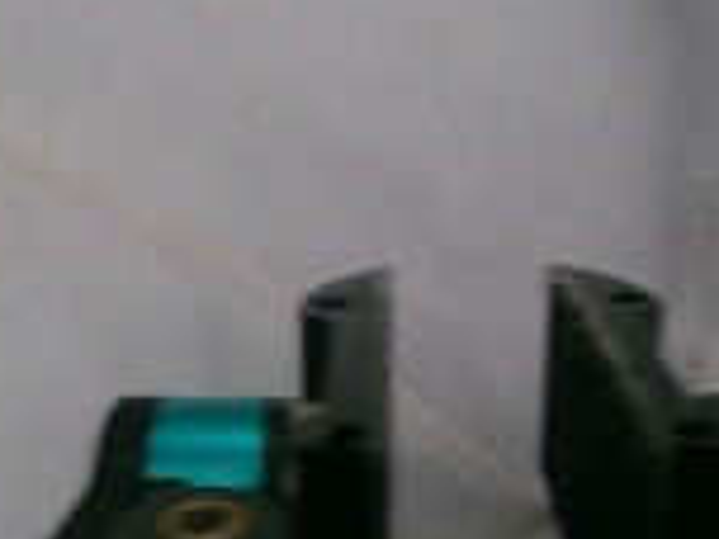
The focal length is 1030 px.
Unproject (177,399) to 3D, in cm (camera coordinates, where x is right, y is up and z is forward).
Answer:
(-1.4, -1.0, 8.1)

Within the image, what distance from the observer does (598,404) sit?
0.274 feet

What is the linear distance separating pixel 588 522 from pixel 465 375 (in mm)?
38

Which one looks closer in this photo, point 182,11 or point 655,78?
point 655,78

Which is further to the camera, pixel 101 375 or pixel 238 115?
pixel 238 115

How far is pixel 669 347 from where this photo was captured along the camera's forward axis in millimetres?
116

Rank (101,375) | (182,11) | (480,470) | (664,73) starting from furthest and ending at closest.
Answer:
(182,11)
(664,73)
(101,375)
(480,470)

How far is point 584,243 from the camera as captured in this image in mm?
133

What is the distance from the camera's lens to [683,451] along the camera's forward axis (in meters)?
0.071

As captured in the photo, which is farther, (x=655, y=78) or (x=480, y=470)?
(x=655, y=78)

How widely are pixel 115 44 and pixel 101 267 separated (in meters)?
0.050

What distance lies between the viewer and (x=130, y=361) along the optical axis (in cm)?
12.9

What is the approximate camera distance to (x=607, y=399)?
8.2 centimetres

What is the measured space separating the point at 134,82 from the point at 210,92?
0.044 feet

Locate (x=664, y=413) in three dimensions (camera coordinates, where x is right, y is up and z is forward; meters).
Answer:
(0.022, -0.011, 0.075)

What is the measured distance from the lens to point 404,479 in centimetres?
10.6

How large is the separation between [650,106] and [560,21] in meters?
0.021

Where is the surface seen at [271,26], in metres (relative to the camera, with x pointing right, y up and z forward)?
(-0.014, 0.039, 0.169)

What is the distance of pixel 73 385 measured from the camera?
13.0cm

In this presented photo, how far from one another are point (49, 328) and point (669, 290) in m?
0.079

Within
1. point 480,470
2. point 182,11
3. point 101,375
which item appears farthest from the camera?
point 182,11

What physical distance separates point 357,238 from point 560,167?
1.23 inches

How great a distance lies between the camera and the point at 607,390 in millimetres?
82
